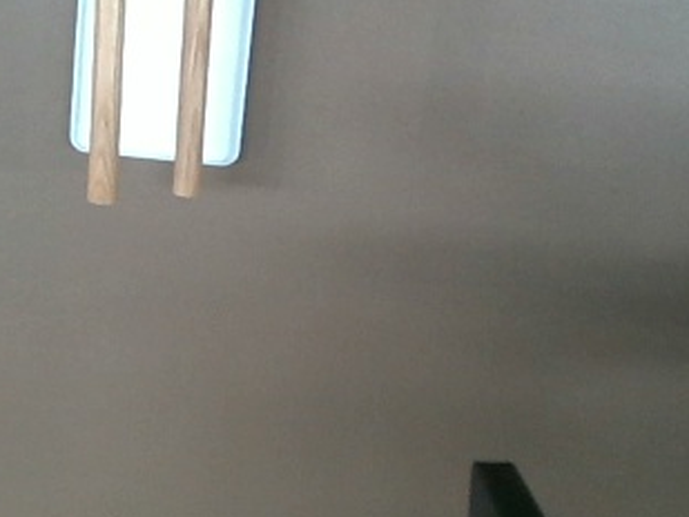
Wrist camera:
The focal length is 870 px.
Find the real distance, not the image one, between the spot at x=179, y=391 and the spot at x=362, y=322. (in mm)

131

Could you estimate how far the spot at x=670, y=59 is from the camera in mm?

549

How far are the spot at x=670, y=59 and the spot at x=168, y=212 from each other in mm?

331

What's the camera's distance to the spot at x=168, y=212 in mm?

548

